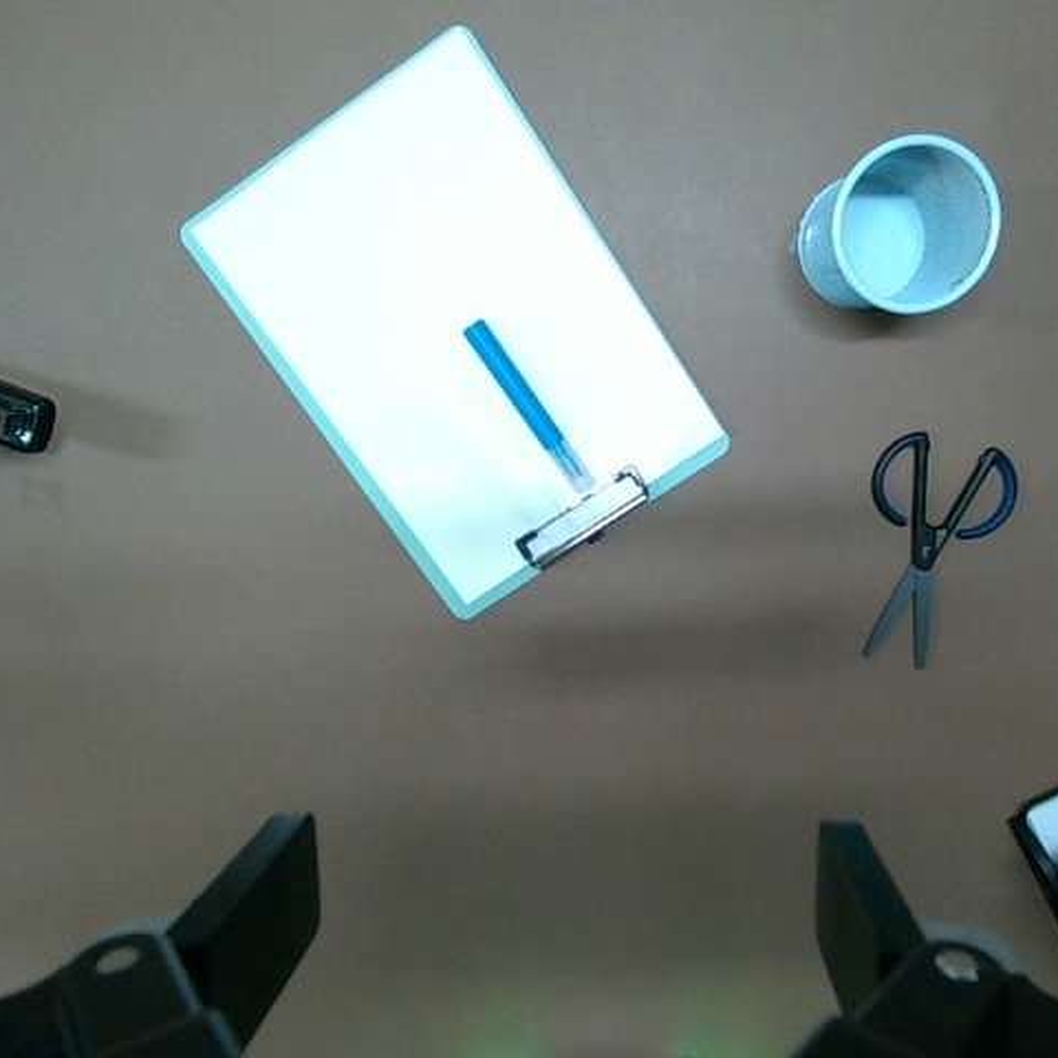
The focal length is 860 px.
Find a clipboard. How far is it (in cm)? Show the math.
Pixel: (422, 219)
Edge pixels: (320, 126), (595, 539)
Size in the image = √((595 - 320)² + (539 - 126)²) = 496 px
True size ≈ 31.0 cm
Distance = focal length × true size / size in the image = 860 × 31.0 / 496 = 53.8 cm
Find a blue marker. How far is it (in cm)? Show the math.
Pixel: (521, 395)
Edge pixels: (472, 324), (585, 489)
Size in the image = √((585 - 472)² + (489 - 324)²) = 200 px
True size ≈ 12.8 cm
Distance = focal length × true size / size in the image = 860 × 12.8 / 200 = 55.0 cm
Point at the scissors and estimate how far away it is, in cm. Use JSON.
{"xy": [926, 538], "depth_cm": 57.7}
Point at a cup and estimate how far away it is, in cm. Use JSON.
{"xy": [898, 236], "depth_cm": 53.2}
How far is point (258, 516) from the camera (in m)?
0.573
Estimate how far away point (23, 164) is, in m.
0.527
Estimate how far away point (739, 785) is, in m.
0.615
